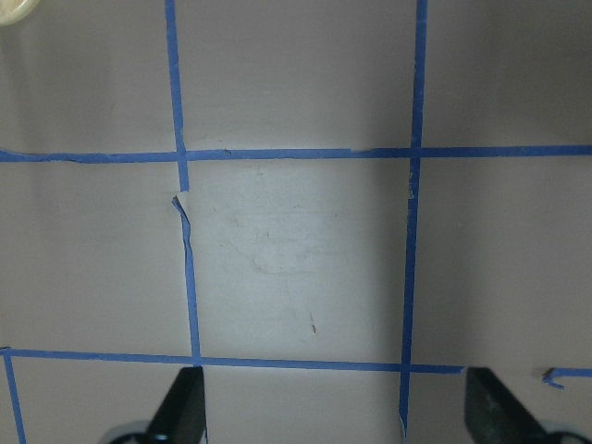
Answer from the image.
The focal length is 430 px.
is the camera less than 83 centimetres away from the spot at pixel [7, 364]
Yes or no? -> Yes
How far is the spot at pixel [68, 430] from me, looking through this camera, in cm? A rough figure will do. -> Roughly 54 centimetres
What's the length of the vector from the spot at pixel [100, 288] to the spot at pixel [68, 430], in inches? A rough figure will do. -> Roughly 8 inches
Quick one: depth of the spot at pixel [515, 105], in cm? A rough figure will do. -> Roughly 41 centimetres
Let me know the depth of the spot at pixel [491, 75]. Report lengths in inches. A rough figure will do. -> Roughly 16 inches
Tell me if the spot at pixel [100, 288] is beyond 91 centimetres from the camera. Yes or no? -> No
